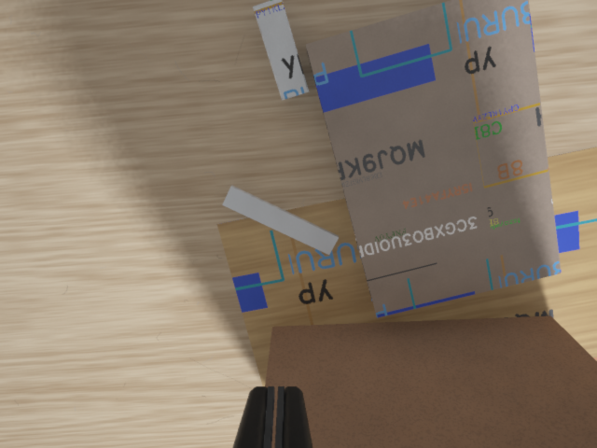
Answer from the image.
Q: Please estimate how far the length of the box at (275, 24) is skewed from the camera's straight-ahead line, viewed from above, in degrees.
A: 19
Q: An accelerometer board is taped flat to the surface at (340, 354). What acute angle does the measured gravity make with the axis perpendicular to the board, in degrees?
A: 90
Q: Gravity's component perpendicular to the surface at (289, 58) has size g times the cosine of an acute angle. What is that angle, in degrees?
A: 0
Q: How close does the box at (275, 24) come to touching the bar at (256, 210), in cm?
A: 6.5
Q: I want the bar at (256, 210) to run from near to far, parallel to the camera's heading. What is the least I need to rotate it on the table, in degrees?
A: 66
